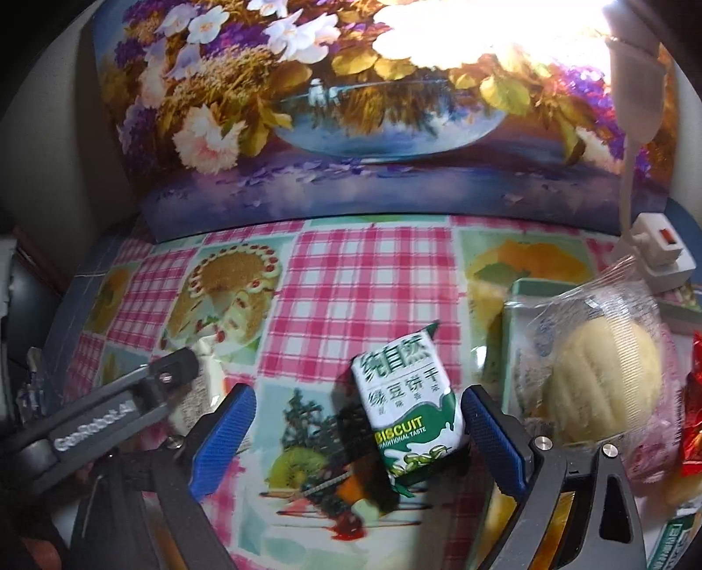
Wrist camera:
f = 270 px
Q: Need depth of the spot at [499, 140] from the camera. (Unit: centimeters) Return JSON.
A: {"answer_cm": 14.3}
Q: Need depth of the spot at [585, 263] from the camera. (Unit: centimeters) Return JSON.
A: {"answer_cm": 15.2}
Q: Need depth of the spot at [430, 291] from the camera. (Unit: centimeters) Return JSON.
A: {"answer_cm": 16.7}
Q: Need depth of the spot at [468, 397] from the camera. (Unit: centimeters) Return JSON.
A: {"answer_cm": 10.1}
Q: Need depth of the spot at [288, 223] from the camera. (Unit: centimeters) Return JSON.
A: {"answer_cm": 23.3}
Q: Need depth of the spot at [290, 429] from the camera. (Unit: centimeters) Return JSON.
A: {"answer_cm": 14.1}
